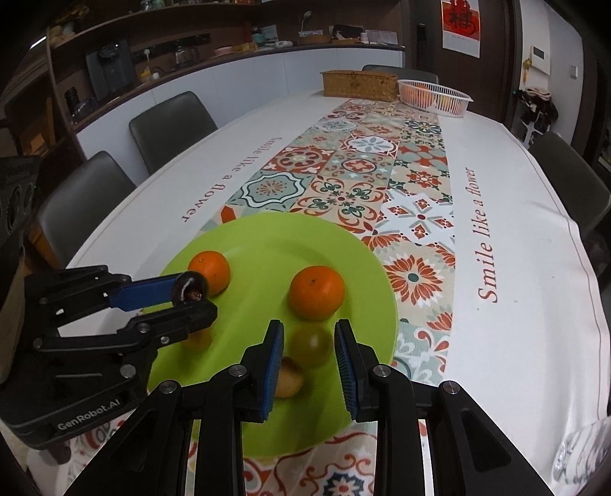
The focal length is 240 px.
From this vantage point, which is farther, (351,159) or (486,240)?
(351,159)

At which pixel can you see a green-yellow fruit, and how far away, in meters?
(311,345), 0.130 meters

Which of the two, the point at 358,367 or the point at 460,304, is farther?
the point at 460,304

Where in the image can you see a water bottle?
(581, 454)

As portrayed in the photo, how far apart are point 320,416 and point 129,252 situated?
1.061 ft

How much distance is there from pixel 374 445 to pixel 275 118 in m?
0.685

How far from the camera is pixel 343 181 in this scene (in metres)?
0.304

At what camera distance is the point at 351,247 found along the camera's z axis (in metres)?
0.201

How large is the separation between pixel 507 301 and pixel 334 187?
0.245m

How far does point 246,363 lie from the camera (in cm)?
8.1

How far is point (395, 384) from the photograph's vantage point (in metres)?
0.065

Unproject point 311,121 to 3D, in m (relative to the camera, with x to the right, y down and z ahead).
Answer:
(0.005, -0.342, 0.495)

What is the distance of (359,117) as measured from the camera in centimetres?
49.4

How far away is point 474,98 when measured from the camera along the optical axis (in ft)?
4.123

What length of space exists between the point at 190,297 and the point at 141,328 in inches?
1.61

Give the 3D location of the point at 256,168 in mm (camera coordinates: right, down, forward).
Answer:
(-87, -155, 356)

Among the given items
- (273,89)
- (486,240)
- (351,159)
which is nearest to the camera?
(486,240)

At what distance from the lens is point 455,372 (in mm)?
140

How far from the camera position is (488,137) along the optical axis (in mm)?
431
